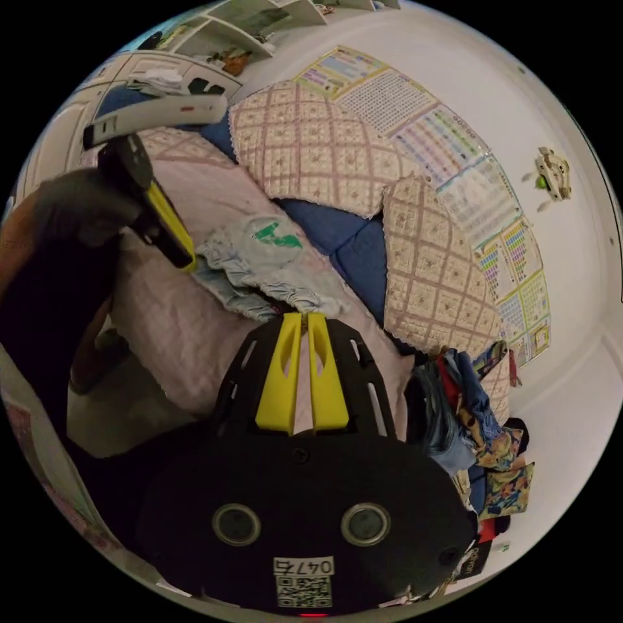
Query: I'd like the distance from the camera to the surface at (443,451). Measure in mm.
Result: 332 millimeters
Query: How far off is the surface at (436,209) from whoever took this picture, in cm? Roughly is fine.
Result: 63 centimeters
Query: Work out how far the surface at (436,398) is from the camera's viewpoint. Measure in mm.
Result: 492 millimeters
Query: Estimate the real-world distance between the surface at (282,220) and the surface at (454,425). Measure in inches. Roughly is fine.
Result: 35 inches
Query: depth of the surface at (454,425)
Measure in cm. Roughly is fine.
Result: 38 centimeters
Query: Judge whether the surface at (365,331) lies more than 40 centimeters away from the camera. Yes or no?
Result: yes
